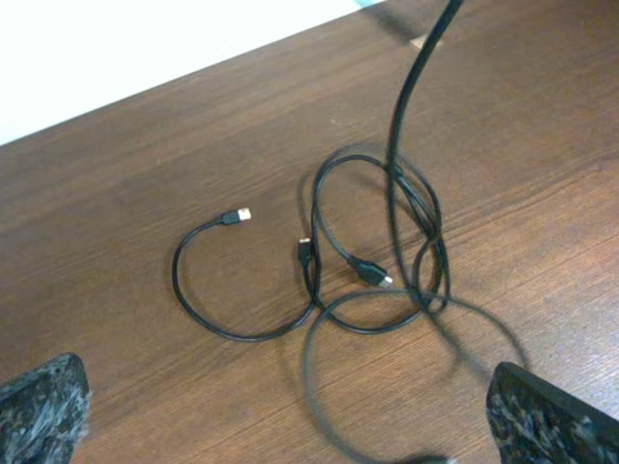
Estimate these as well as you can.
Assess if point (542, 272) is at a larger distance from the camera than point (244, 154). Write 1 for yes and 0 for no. 0
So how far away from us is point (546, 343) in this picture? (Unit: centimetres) 40.9
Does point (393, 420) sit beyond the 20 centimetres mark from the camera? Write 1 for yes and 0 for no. 1
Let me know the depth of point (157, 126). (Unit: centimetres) 56.8
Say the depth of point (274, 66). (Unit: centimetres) 61.8
